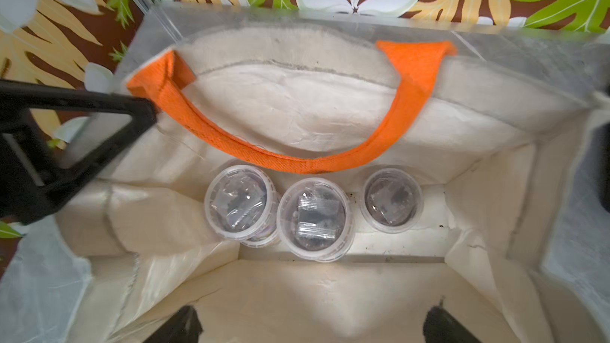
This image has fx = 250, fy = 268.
**How do I reposition the tool tip sideways and up or down so it's aimed at the orange handle?
(A) 0.10m right, then 0.07m up
(B) 0.10m right, then 0.07m down
(C) 0.10m left, then 0.07m up
(D) 0.10m left, then 0.07m down**
C

**Could you estimate how far the canvas bag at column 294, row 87 is from the fingertips of the gripper?
(A) 0.15m
(B) 0.29m**
A

**How far in front of the end effector tip, along its axis, is the orange handle?
(A) 0.10m
(B) 0.07m**
A

